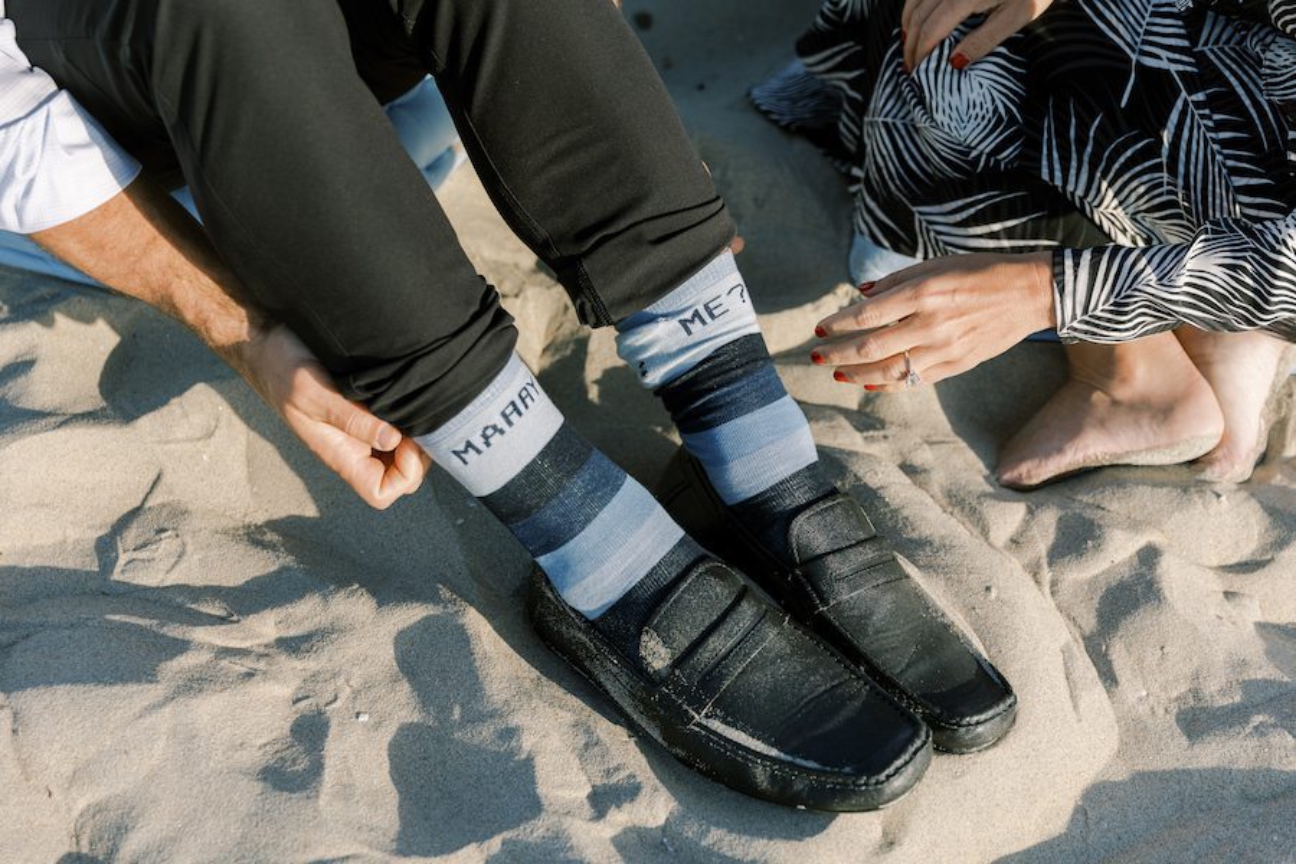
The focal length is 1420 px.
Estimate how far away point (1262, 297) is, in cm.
90.9
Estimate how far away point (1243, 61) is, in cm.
94.6
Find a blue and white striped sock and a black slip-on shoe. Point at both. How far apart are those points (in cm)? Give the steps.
Blue and white striped sock: at (726, 399), depth ≈ 92.1 cm
Black slip-on shoe: at (748, 694), depth ≈ 86.5 cm
Offset in the image plane ≈ 18.2 cm
Depth offset = 92.1 − 86.5 = 5.6 cm
Distance = √(offset in the image plane² + depth offset²) = √(18.2² + 5.6²) = 19.0 cm
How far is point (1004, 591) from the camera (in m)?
0.969
